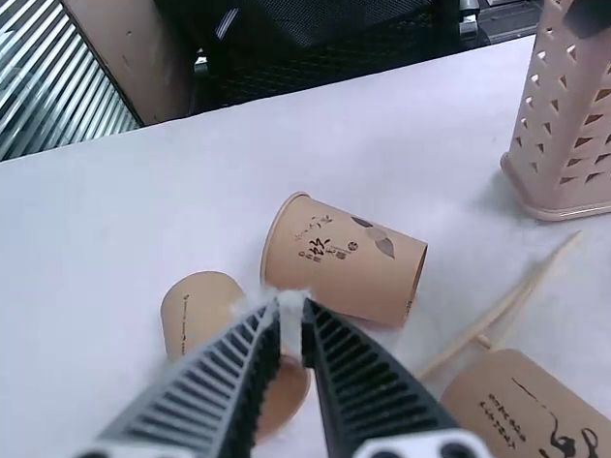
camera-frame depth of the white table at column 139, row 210 40.7 cm
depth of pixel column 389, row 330 27.3 cm
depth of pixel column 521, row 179 30.0 cm
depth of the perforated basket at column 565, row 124 23.3 cm
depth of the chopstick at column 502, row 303 26.7 cm
